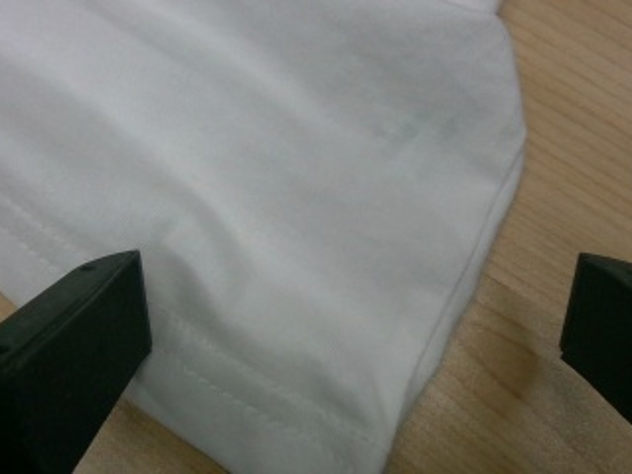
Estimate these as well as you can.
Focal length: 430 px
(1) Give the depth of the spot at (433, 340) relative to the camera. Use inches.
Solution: around 4.1 in
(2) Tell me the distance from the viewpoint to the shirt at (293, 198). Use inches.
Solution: around 4.5 in
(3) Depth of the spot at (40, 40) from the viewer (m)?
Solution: around 0.127 m
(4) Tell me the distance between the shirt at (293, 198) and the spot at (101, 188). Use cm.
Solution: around 5.1 cm
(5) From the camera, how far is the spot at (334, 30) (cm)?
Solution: around 13.2 cm
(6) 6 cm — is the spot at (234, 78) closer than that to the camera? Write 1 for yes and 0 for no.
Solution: 0
